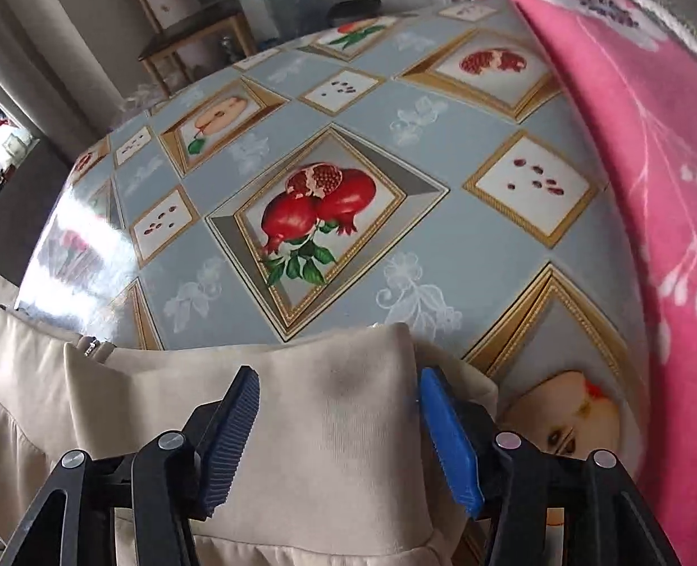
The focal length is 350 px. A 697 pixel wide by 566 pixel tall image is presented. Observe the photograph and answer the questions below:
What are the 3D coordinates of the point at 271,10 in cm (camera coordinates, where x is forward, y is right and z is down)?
(119.9, -34.5, -126.3)

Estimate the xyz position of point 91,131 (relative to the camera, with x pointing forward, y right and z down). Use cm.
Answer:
(123.7, -126.4, -76.0)

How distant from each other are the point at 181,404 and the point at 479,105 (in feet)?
0.894

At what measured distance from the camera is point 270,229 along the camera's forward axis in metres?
0.233

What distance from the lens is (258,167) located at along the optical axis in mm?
270

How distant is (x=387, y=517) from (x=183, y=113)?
0.458 metres

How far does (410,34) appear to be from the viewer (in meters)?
0.308

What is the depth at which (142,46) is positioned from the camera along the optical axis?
1154 millimetres

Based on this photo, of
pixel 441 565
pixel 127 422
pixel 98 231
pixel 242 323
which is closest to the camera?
pixel 441 565

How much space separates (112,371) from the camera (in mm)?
164

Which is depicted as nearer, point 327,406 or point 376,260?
point 327,406

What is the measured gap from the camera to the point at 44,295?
27.8 cm

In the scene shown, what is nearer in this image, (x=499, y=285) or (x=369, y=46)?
(x=499, y=285)

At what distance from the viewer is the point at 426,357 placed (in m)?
0.138

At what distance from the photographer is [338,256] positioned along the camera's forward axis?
208 millimetres

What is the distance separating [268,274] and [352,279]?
0.187ft

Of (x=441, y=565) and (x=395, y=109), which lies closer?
(x=441, y=565)

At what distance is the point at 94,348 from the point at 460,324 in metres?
0.222

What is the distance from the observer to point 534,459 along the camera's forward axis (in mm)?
66

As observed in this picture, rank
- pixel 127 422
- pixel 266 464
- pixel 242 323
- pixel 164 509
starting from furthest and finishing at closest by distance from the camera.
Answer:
1. pixel 242 323
2. pixel 127 422
3. pixel 266 464
4. pixel 164 509

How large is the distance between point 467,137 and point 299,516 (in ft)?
0.774

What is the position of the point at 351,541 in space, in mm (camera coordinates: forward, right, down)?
(101, 2, 94)

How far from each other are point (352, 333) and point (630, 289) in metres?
0.153
